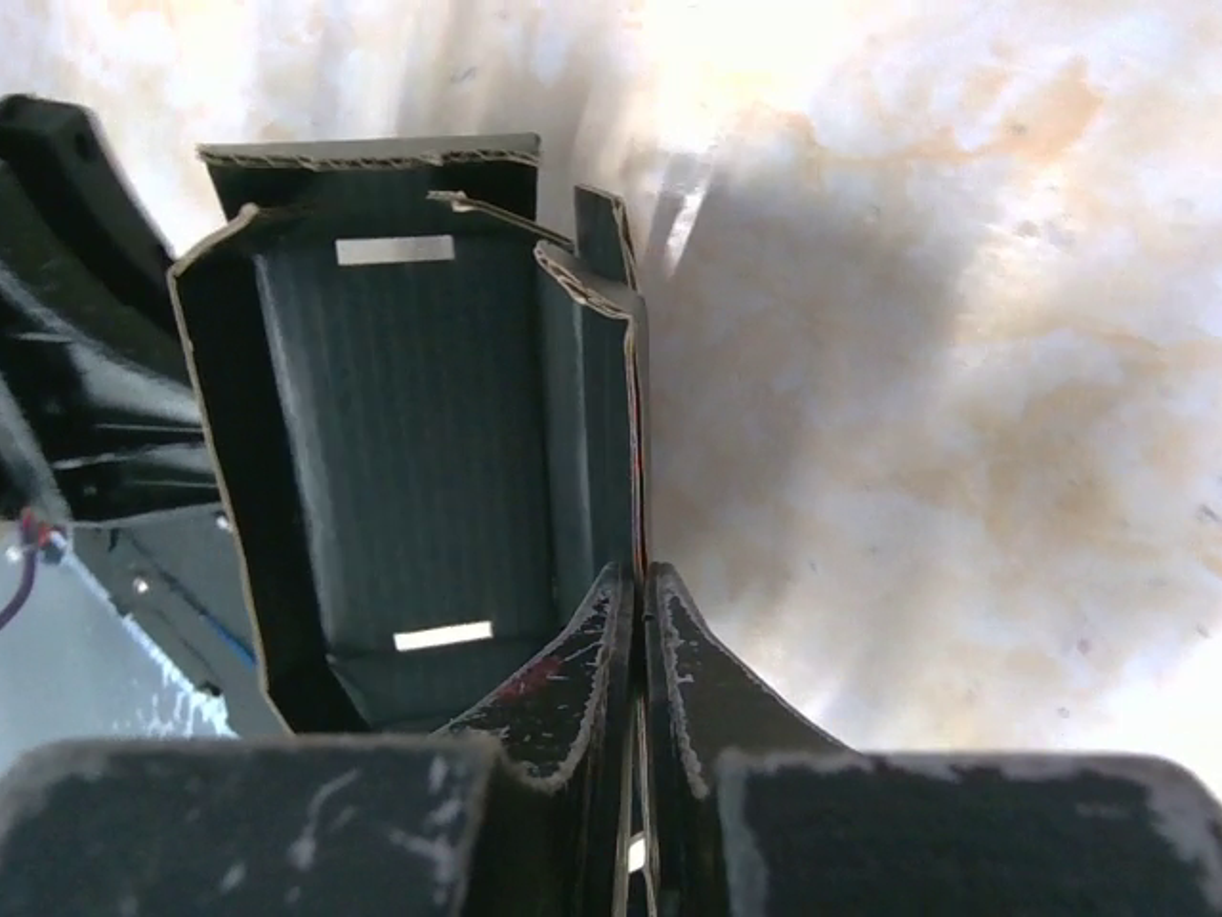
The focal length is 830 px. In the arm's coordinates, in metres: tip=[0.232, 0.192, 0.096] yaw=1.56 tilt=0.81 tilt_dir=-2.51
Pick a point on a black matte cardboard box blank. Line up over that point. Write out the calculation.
Black matte cardboard box blank: pixel (413, 333)
Where the gripper would land: (818, 474)
Offset right in the picture ≈ -0.088 m
Offset up in the picture ≈ 0.036 m
Picture right, in the arm's axes = (cos(yaw), sin(yaw)) = (cos(1.56), sin(1.56)) = (0.011, 1.000)
Picture up, in the arm's axes = (-sin(yaw), cos(yaw)) = (-1.000, 0.011)
Move = offset right × picture right + offset up × picture up = -0.088 × (0.011, 1.000) + 0.036 × (-1.000, 0.011) = (-0.037, -0.088) m
Goal = tip + move = (0.232, 0.192) + (-0.037, -0.088) = (0.195, 0.104) m
Distance to move = √((-0.037)² + (-0.088)²) = 0.095 m
Lined up before moving (within 0.02 m)? 0.095 ≥ 0.02, so no
